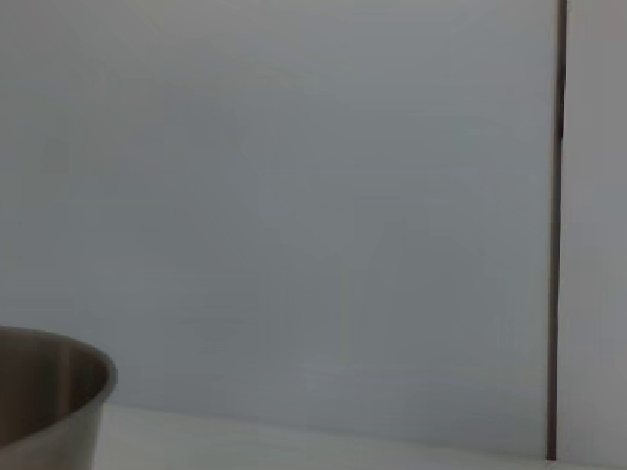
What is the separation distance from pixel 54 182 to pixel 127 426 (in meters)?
0.16

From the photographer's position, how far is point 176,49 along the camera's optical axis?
52.0 cm

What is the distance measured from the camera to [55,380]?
347 millimetres

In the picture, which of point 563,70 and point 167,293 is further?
point 167,293

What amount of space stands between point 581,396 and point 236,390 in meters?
0.20

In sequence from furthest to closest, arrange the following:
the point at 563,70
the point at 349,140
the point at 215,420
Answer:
the point at 215,420
the point at 349,140
the point at 563,70

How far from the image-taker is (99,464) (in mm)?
475

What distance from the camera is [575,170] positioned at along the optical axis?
17.05 inches

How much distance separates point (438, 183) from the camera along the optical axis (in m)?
0.46

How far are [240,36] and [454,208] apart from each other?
0.15 metres

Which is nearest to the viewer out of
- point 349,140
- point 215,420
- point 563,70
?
point 563,70

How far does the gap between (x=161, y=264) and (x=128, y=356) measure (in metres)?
0.07

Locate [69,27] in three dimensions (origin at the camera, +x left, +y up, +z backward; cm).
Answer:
(14.4, 12.3, -55.0)

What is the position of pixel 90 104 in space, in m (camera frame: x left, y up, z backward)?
(0.133, 0.078, -0.551)

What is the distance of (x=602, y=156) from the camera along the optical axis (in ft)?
1.40

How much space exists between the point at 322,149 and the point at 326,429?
6.28 inches

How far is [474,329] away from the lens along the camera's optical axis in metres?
0.47

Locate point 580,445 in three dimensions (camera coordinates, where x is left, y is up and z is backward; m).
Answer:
(-0.136, -0.107, -0.452)

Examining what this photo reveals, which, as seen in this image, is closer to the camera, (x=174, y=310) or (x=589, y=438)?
(x=589, y=438)

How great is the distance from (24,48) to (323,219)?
0.725 ft

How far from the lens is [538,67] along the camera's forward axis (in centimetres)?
43.4

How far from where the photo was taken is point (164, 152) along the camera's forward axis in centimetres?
53.4

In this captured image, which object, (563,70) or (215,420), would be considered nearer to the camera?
(563,70)
